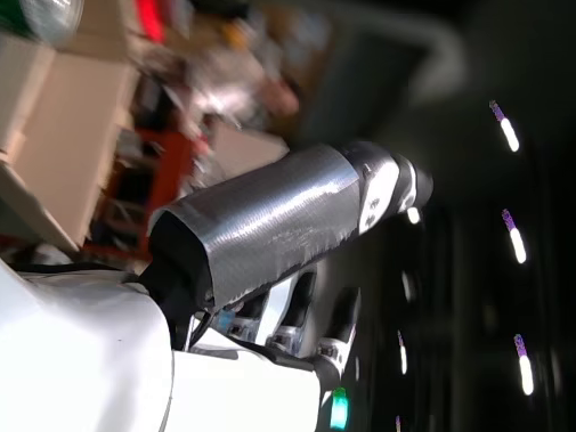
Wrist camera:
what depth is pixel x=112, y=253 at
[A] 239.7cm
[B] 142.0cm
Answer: B
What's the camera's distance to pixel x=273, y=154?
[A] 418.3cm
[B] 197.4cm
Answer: B
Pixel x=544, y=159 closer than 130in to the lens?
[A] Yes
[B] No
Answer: B
